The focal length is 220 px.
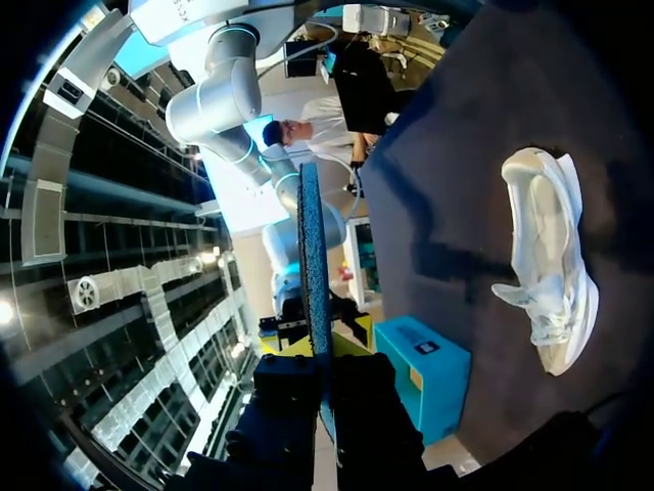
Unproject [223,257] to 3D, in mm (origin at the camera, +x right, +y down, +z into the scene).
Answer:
(-3204, 215, 6254)

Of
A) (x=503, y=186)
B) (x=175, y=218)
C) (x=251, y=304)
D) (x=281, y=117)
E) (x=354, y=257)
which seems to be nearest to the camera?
(x=503, y=186)

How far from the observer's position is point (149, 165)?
358.7 centimetres

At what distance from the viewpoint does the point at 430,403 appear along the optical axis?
0.362m

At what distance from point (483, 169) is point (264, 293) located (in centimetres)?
246.2

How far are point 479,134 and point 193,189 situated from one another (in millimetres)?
6731

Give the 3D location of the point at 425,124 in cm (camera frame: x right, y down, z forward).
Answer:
(24.2, -30.5, 41.7)

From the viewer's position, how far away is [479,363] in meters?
0.342

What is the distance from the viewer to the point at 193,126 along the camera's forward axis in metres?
0.287

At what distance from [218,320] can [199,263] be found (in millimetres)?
1702

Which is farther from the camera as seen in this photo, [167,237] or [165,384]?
[167,237]

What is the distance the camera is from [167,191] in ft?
13.904

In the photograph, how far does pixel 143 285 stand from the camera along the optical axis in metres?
3.013

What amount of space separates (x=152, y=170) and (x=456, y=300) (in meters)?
5.909

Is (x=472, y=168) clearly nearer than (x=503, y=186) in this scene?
No

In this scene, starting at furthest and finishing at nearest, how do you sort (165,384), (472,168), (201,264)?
(201,264)
(165,384)
(472,168)

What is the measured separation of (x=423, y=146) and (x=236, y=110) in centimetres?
43.3

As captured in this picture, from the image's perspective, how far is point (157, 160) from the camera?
3.897 meters

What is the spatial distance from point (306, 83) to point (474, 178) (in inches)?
98.65

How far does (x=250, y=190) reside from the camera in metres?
1.795

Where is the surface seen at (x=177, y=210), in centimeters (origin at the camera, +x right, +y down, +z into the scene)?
(-383.4, -104.0, 457.8)

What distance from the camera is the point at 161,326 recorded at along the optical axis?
128.02 inches
